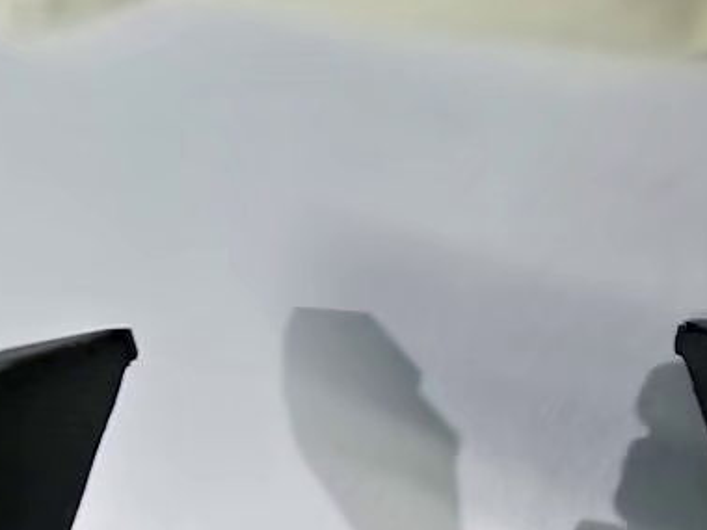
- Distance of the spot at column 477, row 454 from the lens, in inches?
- 4.5 in
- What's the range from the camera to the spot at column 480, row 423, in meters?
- 0.115 m
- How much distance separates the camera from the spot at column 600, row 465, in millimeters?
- 101 mm
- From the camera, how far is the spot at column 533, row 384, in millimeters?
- 112 mm
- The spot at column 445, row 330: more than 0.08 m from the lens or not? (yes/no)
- Yes
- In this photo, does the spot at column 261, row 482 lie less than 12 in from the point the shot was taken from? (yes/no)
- Yes
